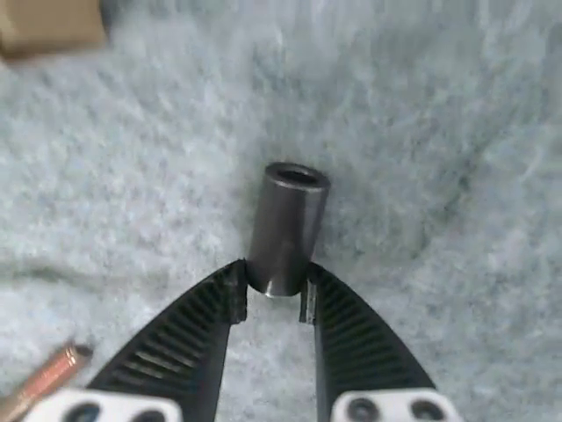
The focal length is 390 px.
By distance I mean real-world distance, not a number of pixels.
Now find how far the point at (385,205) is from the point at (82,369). approximately 12.1 cm
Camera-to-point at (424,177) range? approximately 11.2 cm
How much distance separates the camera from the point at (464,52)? approximately 9.9 cm
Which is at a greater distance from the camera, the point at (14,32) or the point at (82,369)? the point at (82,369)
